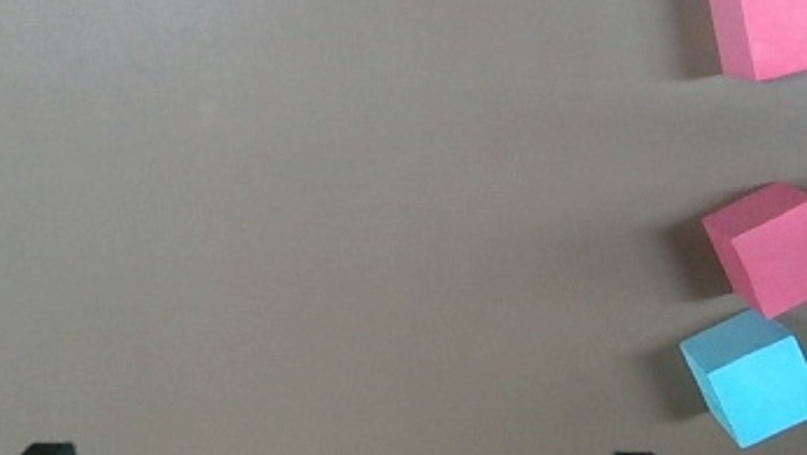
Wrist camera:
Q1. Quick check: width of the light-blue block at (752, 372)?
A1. 6.9 cm

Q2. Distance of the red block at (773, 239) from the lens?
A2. 56.5 cm

